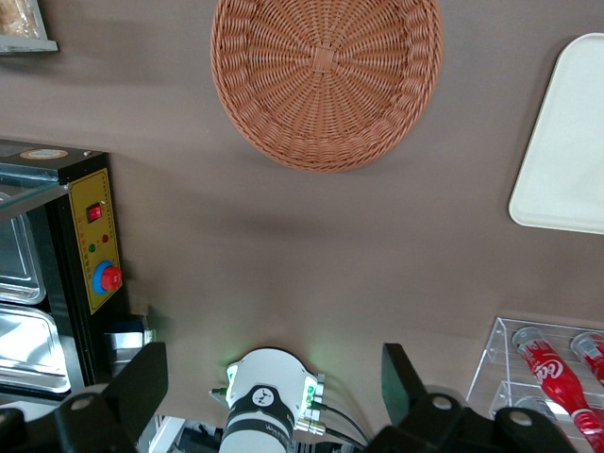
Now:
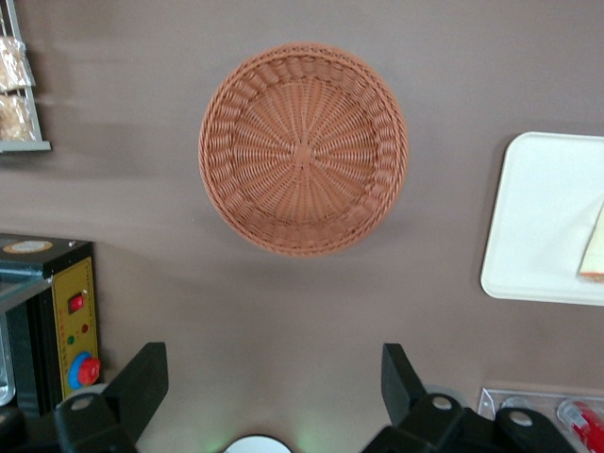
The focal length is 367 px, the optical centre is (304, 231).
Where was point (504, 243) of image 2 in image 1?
[540, 166]
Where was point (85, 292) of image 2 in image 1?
[103, 203]
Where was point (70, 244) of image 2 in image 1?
[85, 154]
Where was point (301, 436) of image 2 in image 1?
[313, 351]
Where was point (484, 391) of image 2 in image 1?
[498, 319]
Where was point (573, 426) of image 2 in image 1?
[585, 357]
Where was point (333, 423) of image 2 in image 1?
[344, 341]
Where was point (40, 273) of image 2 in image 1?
[55, 179]
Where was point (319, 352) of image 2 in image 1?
[333, 273]
